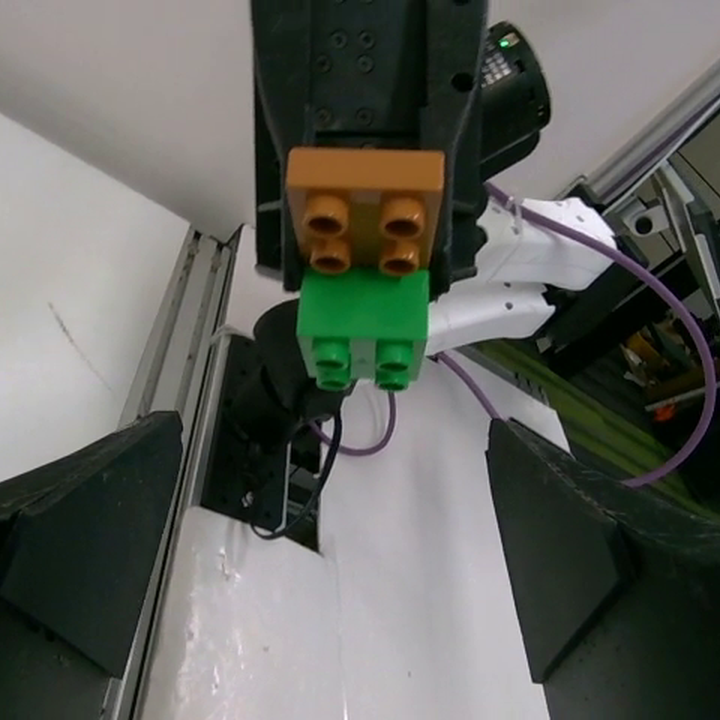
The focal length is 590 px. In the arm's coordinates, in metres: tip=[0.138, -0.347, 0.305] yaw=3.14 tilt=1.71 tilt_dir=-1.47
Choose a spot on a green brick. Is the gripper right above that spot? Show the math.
Green brick: at (357, 333)
Where the gripper would land: (330, 431)
Error right in the picture ~ -0.010 m, after correcting for the viewing angle (in raw pixels, the point is right of the landing spot)
Error up in the picture ~ 0.005 m
Picture right, in the arm's axes = (cos(yaw), sin(yaw)) = (cos(3.14), sin(3.14)) = (-1.000, 0.002)
Picture up, in the arm's axes = (-sin(yaw), cos(yaw)) = (-0.002, -1.000)
Move = error right * picture right + error up * picture up = -0.010 * (-1.000, 0.002) + 0.005 * (-0.002, -1.000) = (0.010, -0.005) m
Target = tip + move = (0.138, -0.347) + (0.010, -0.005) = (0.148, -0.352) m
Distance to move = sqrt(0.010**2 + (-0.005)**2) = 0.011 m
Lined up (within 0.02 m)? 0.011 < 0.02, so yes
